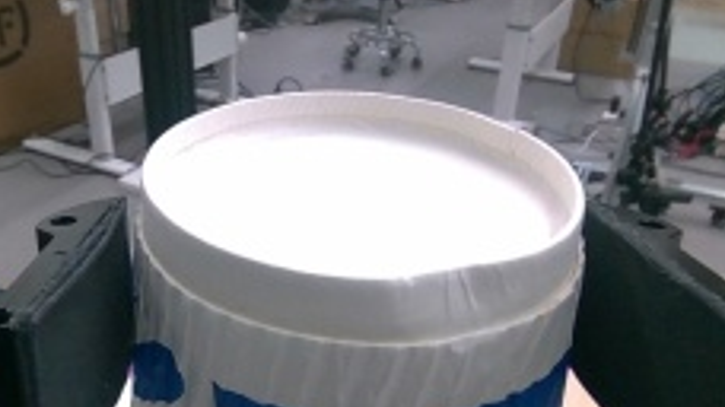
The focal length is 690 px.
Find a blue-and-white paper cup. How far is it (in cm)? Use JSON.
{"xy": [357, 217], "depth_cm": 8.8}
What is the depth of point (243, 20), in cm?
398.7
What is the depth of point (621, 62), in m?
3.14
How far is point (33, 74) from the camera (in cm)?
242.6
